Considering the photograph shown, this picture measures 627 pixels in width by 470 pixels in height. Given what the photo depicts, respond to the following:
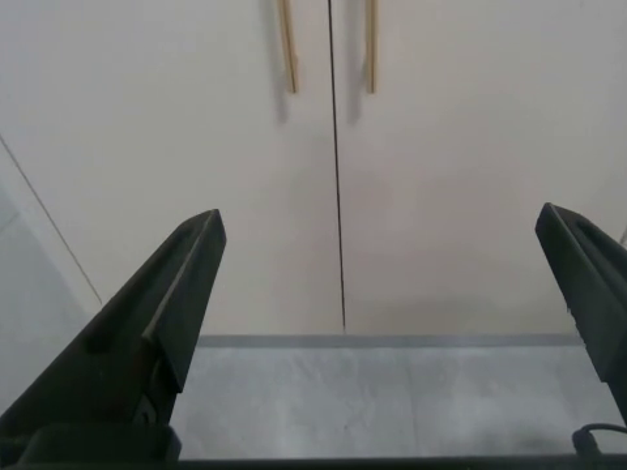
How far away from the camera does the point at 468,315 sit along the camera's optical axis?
69.2cm

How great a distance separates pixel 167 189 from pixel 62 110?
14.3 cm

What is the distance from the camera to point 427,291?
0.661 metres

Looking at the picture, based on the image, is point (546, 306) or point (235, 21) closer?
point (235, 21)

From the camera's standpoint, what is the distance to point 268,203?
0.570 m

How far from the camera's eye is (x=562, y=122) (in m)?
0.461

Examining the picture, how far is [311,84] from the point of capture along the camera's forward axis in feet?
1.512

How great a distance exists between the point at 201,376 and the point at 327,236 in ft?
1.369

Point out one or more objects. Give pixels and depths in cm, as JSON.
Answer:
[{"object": "cabinet doors", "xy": [459, 170], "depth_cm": 51.4}]

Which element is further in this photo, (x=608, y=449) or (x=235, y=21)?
(x=608, y=449)

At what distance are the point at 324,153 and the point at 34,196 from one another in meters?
0.394

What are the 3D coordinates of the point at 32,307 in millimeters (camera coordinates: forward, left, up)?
(626, 396, -103)

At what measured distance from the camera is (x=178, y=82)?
47.4 cm

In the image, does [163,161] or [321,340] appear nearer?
[163,161]

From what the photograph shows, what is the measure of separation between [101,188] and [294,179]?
0.254 metres

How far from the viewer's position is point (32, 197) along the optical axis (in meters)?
0.594

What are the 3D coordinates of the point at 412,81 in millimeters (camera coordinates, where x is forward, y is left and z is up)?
(448, -105, 164)

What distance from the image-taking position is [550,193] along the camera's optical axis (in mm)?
524
